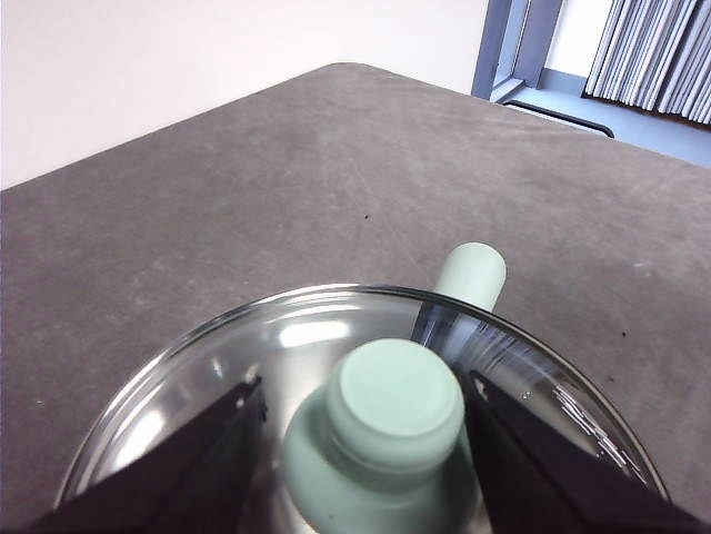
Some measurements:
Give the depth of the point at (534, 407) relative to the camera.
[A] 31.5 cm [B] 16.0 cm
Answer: B
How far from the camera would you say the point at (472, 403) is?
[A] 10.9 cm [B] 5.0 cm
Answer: A
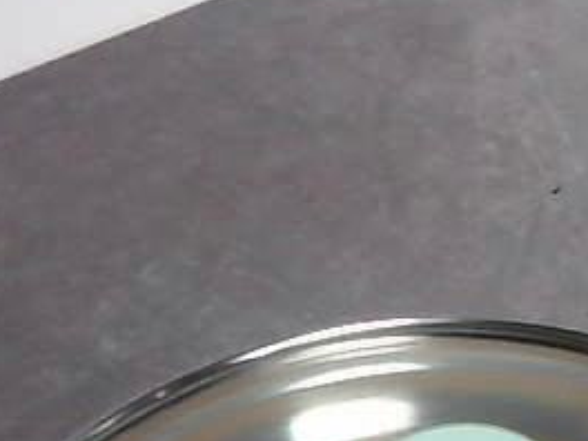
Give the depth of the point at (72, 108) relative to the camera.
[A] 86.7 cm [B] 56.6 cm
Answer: B
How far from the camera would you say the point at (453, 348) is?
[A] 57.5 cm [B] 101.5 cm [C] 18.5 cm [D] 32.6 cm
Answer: C
